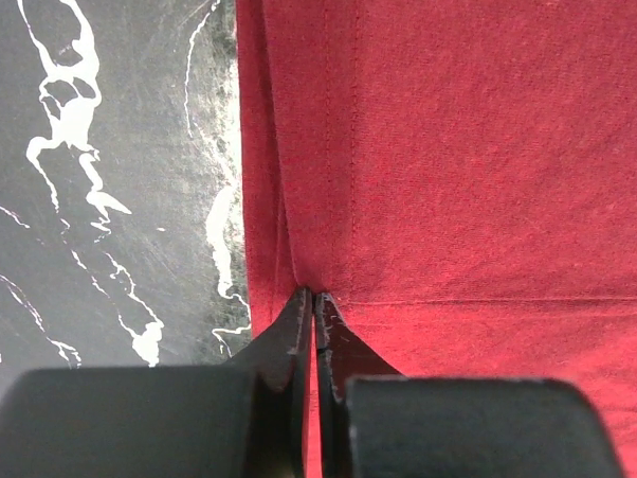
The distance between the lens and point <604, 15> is 0.100 metres.
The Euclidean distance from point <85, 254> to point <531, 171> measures 0.151 metres.
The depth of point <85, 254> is 0.146 metres.
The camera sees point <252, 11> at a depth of 0.099 metres.
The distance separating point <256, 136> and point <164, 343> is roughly 0.105 metres.
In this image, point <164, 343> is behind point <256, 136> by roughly 0.057 metres.
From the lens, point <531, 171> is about 0.123 metres away.
